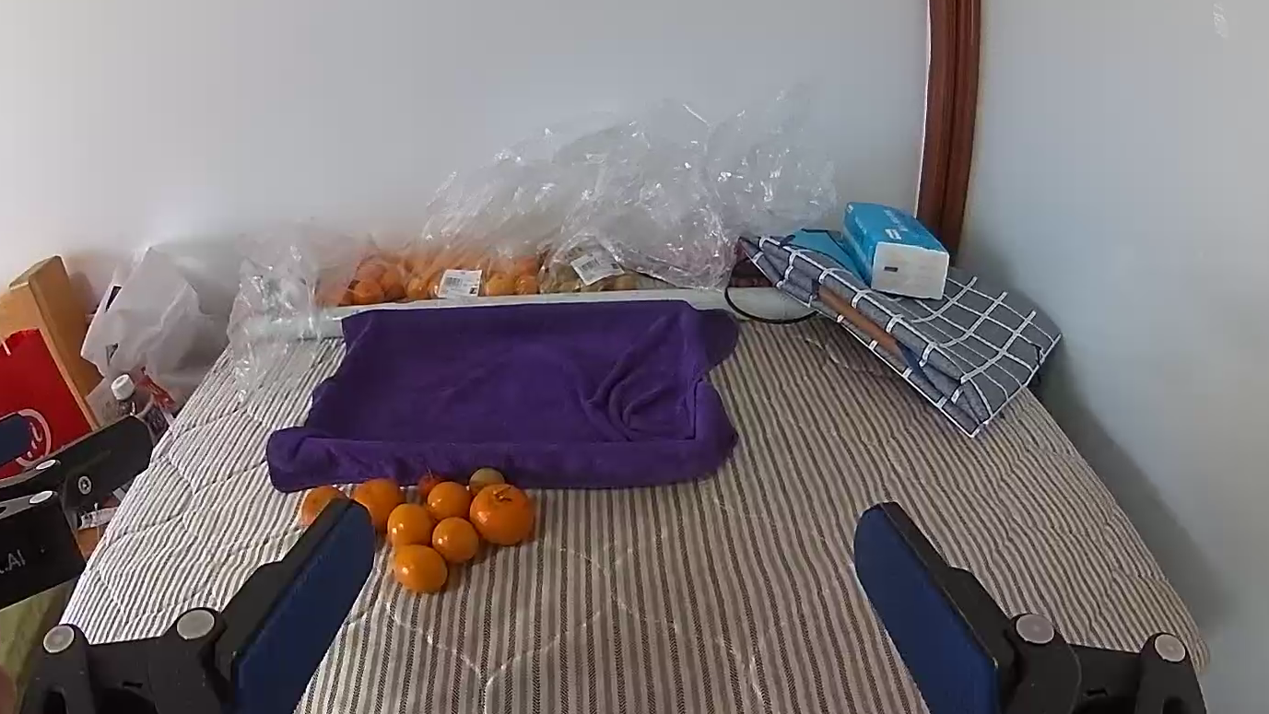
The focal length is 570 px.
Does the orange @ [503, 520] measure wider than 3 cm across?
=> yes
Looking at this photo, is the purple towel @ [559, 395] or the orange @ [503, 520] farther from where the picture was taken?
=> the purple towel
